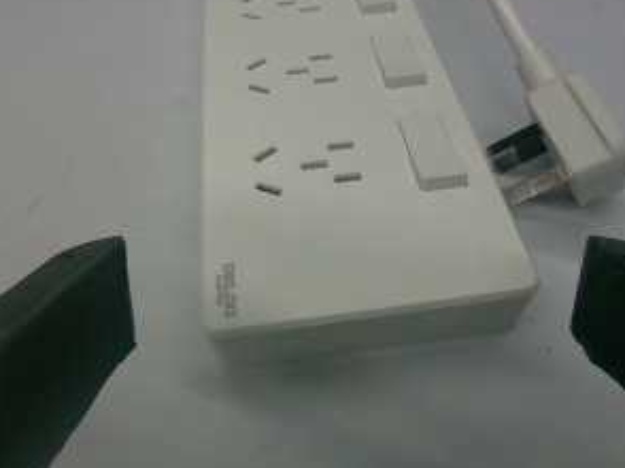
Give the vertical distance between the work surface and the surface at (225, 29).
Relative to the work surface, the height of the surface at (225, 29) is 24 mm.
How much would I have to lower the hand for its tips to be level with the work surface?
The fingertips are 34 mm off the work surface.
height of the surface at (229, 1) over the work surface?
Measured up from the work surface, the surface at (229, 1) is at 24 mm.
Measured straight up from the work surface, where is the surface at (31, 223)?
Measured up from the work surface, the surface at (31, 223) is at 0 mm.
